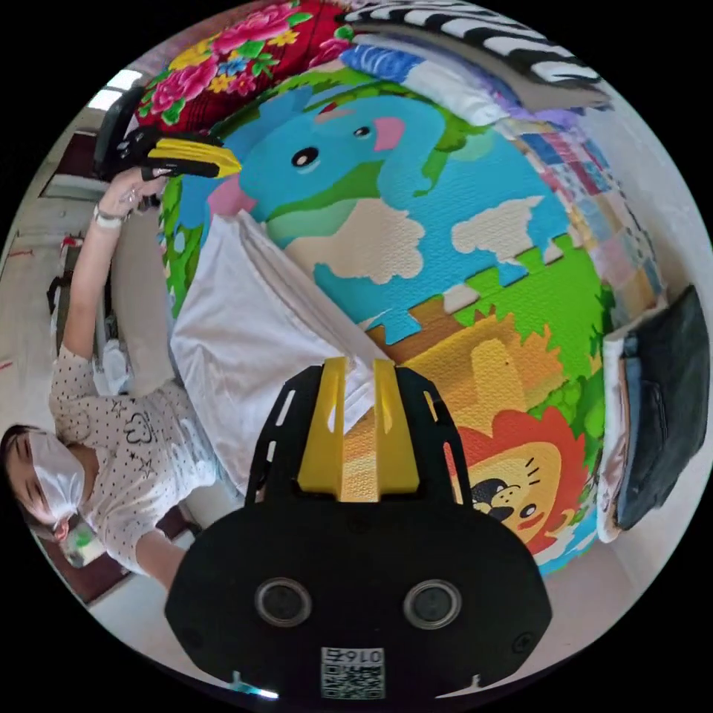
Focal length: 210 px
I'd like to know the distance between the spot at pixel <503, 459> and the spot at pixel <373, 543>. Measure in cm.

36.4 cm

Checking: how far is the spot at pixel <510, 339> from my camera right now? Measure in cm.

26.7 cm

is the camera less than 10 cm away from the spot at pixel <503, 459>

No

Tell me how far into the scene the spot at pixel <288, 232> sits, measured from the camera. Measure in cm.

30.7 cm

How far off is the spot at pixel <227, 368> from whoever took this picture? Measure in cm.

35.8 cm

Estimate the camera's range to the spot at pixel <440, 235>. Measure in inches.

10.6 in

